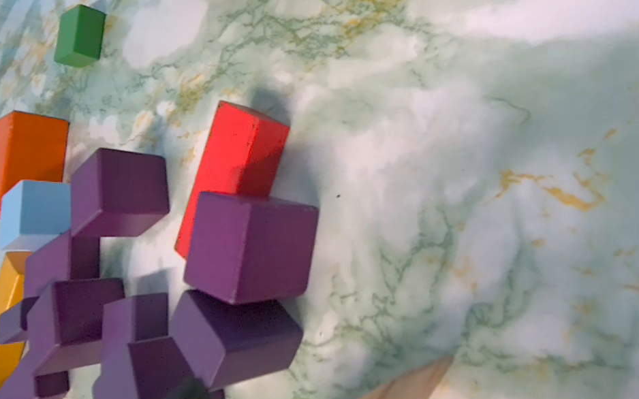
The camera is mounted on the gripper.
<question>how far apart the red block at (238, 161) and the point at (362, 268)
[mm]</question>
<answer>62 mm</answer>
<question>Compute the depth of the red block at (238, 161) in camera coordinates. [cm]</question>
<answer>17.9 cm</answer>
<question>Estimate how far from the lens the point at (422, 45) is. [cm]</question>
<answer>14.2 cm</answer>
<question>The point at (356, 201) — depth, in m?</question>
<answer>0.157 m</answer>
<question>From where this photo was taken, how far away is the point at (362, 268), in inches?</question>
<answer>6.0 in</answer>
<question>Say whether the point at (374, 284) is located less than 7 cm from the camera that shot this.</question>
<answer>no</answer>
